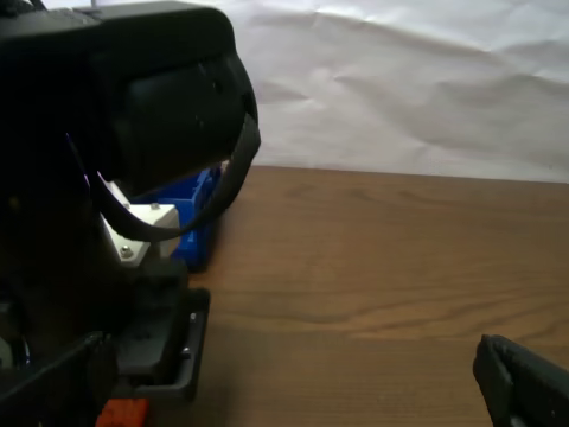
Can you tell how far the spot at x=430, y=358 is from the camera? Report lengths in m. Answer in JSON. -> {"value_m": 0.302}
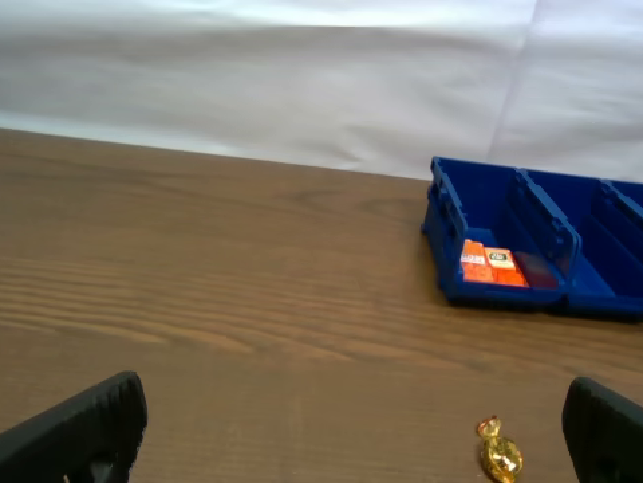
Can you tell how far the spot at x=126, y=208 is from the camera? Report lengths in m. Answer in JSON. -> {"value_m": 0.472}
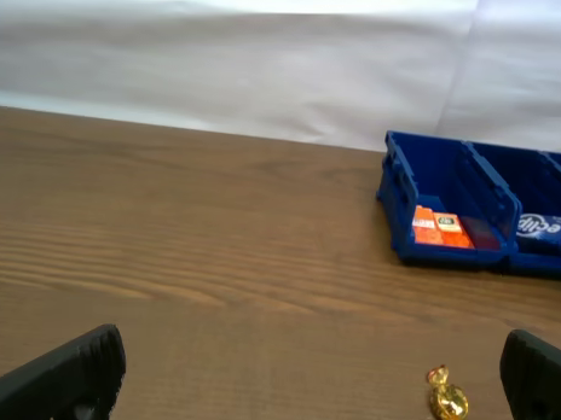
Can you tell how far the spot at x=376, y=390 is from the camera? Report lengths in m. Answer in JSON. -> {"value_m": 0.270}
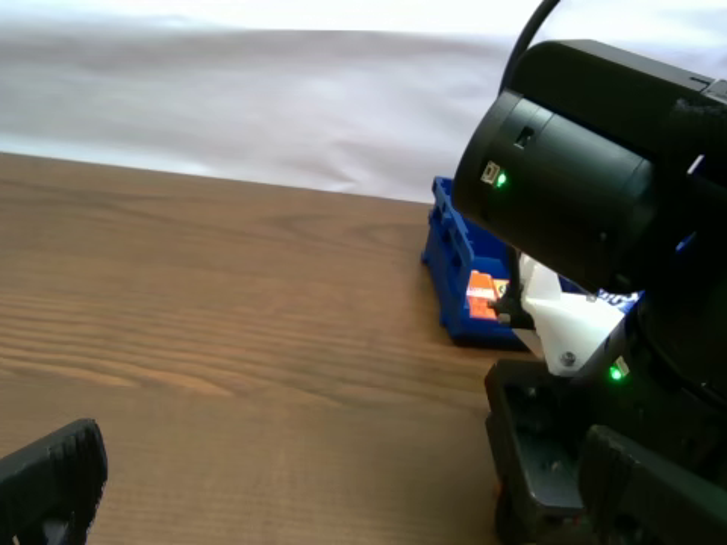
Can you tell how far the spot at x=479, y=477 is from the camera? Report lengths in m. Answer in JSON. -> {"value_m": 0.296}
